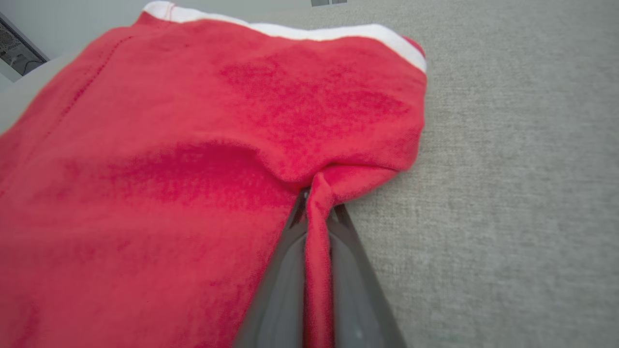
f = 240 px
**What's the additional depth of the surface at (45,116) compared with the surface at (110,261) in cm?**
2.1

**If you measured straight from the surface at (221,252) to the surface at (570,220) with a ruler, what would you get in cm?**
12.3

**How far is the surface at (221,252) from me, looking through this camera in cm?**
8.1

